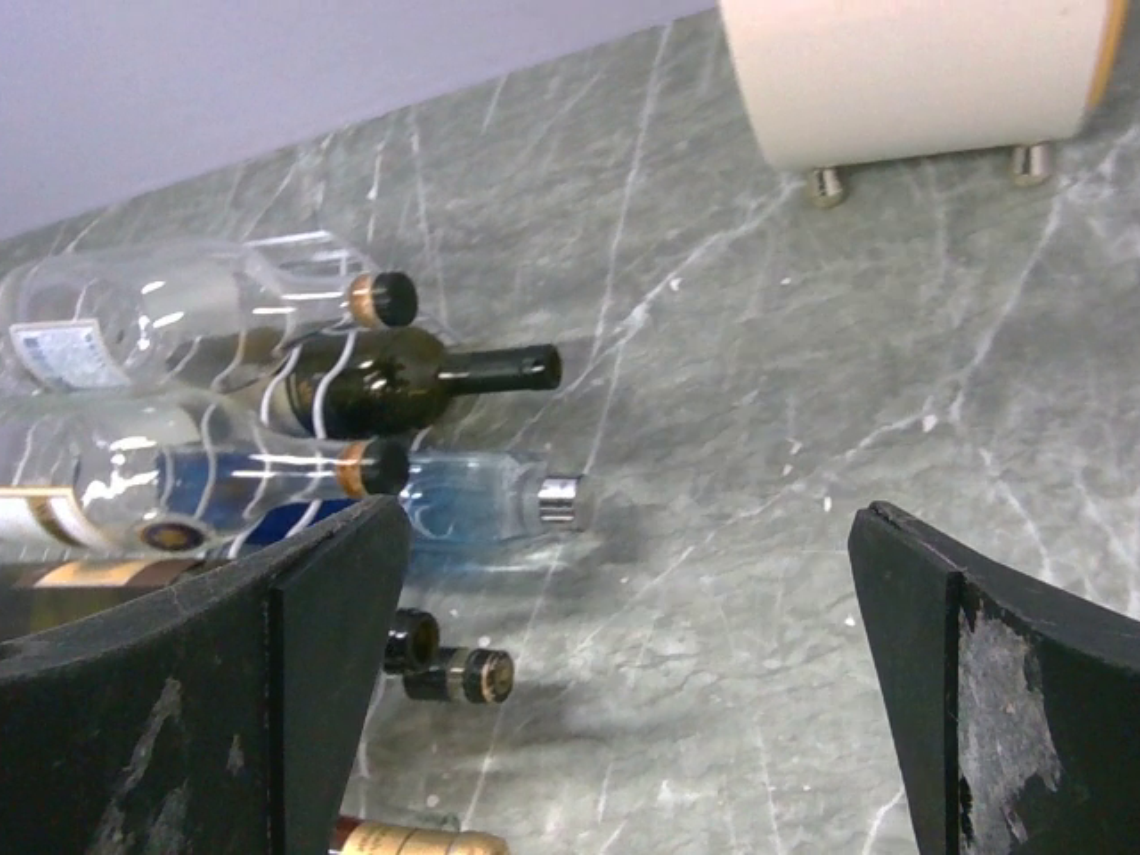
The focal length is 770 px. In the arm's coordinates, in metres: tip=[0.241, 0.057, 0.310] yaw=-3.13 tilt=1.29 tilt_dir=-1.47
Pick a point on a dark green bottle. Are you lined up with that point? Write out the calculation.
Dark green bottle: at (399, 382)
Where the gripper would land, going straight down: (816, 673)
Offset right in the image: about -0.245 m
Offset up in the image: about 0.180 m
Image right, in the arm's axes = (cos(yaw), sin(yaw)) = (cos(-3.13), sin(-3.13)) = (-1.000, -0.012)
Image up, in the arm's axes = (-sin(yaw), cos(yaw)) = (0.012, -1.000)
Move = offset right * image right + offset up * image up = -0.245 * (-1.000, -0.012) + 0.180 * (0.012, -1.000) = (0.247, -0.177) m
Target = tip + move = (0.241, 0.057) + (0.247, -0.177) = (0.488, -0.120) m
Length of the move = sqrt(0.247^2 + (-0.177)^2) = 0.304 m
Lined up (within 0.02 m)? 0.304 >= 0.02, so no
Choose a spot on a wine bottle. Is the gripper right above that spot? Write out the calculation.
Wine bottle: at (136, 316)
Where the gripper would land, going straight down: (816, 673)
Offset right in the image: about -0.333 m
Offset up in the image: about 0.177 m
Image right, in the arm's axes = (cos(yaw), sin(yaw)) = (cos(-3.13), sin(-3.13)) = (-1.000, -0.012)
Image up, in the arm's axes = (-sin(yaw), cos(yaw)) = (0.012, -1.000)
Move = offset right * image right + offset up * image up = -0.333 * (-1.000, -0.012) + 0.177 * (0.012, -1.000) = (0.335, -0.173) m
Target = tip + move = (0.241, 0.057) + (0.335, -0.173) = (0.576, -0.116) m
Length of the move = sqrt(0.335^2 + (-0.173)^2) = 0.377 m
Lined up (within 0.02 m)? 0.377 >= 0.02, so no
